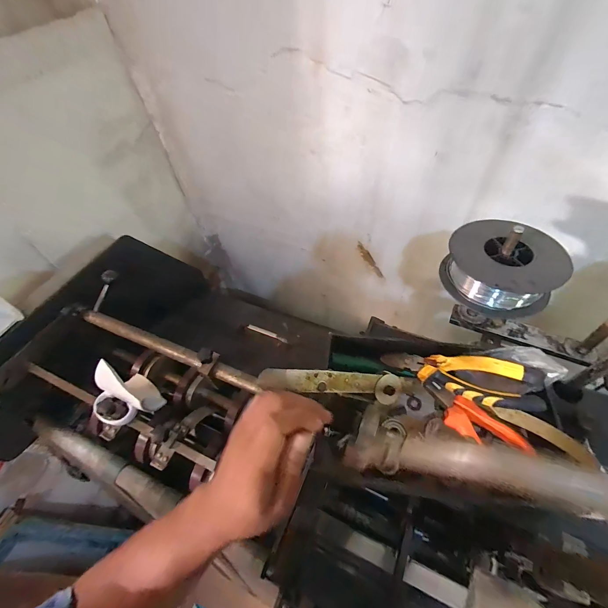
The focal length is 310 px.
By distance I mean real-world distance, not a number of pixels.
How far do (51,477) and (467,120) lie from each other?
1.30 metres

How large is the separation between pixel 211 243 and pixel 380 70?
778 millimetres

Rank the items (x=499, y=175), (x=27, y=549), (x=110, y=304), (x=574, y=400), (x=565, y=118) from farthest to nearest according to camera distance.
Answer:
(x=27, y=549) → (x=110, y=304) → (x=499, y=175) → (x=565, y=118) → (x=574, y=400)

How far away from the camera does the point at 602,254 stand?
1.889 ft

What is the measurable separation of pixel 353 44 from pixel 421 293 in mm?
562

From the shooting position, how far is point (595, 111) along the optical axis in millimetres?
428

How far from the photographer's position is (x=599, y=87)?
410mm

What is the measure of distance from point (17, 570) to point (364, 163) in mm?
1213

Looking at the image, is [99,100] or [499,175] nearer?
[499,175]

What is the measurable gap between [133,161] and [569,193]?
96.7 cm

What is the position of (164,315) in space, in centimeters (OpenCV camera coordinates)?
(-36.0, 2.9, 79.5)

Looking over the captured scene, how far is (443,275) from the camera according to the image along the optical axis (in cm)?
41.0

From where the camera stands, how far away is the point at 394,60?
0.49 meters

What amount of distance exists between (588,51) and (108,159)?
92.8cm

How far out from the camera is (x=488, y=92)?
46.9 centimetres

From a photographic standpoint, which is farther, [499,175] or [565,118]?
[499,175]

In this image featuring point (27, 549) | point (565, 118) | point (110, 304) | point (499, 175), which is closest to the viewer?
point (565, 118)

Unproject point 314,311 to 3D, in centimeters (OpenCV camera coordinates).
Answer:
(4.1, 2.8, 116.9)

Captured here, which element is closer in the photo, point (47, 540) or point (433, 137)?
point (433, 137)

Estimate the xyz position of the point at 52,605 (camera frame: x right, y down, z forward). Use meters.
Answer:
(-0.236, 0.283, 0.289)

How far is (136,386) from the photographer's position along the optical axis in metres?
0.53

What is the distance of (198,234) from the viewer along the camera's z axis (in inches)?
42.00

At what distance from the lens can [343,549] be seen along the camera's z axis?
509 millimetres
